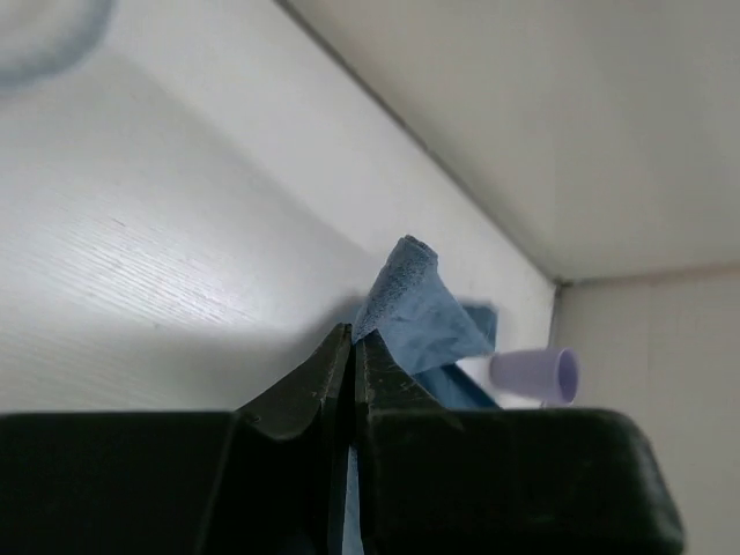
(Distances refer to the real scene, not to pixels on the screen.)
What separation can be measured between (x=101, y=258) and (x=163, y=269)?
4.3 centimetres

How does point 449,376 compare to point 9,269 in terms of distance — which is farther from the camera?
point 449,376

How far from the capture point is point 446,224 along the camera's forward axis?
24.29 inches

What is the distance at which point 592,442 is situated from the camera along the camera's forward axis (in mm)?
32

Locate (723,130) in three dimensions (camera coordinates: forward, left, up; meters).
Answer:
(0.486, -0.380, 0.167)

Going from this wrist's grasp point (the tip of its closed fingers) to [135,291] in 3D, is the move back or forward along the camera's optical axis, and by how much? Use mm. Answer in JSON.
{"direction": "forward", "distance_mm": 180}

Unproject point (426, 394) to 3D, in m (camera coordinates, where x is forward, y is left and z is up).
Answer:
(0.087, -0.010, -0.021)

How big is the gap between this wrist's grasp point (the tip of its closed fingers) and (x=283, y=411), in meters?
0.072

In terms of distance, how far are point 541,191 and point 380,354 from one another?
2.023ft

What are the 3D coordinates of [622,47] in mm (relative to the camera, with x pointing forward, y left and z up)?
(427, -238, 225)

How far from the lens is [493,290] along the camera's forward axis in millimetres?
694

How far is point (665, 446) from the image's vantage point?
68.6 centimetres

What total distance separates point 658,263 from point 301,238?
2.106 ft

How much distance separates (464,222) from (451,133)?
0.126m

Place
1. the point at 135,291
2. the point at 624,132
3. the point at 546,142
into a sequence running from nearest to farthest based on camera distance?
1. the point at 135,291
2. the point at 624,132
3. the point at 546,142

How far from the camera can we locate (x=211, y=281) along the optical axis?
371 mm

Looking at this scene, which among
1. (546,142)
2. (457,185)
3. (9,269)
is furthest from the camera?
(457,185)

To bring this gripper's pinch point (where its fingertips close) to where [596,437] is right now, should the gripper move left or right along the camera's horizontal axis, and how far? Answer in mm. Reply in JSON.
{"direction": "right", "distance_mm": 22}

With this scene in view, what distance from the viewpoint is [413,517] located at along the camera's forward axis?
0.029m

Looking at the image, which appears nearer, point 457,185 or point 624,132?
point 624,132

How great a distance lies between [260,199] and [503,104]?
1.019 feet

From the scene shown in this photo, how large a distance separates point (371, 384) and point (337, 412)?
12mm

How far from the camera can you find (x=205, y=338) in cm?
36.4

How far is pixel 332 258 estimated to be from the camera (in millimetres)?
466

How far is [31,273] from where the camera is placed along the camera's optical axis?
0.287 meters

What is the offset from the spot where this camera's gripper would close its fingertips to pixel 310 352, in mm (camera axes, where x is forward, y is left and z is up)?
(288, 55, -49)

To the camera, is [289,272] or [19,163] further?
[289,272]
